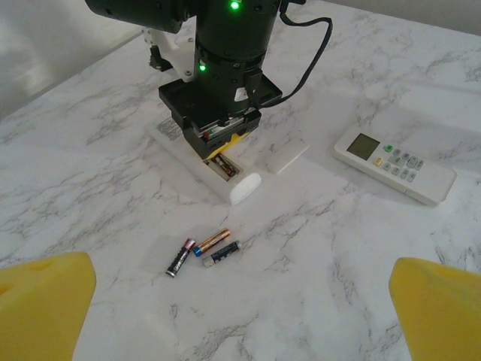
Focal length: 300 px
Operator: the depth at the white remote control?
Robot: Approximately 0.324 m.
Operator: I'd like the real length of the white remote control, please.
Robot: Approximately 0.129 m.
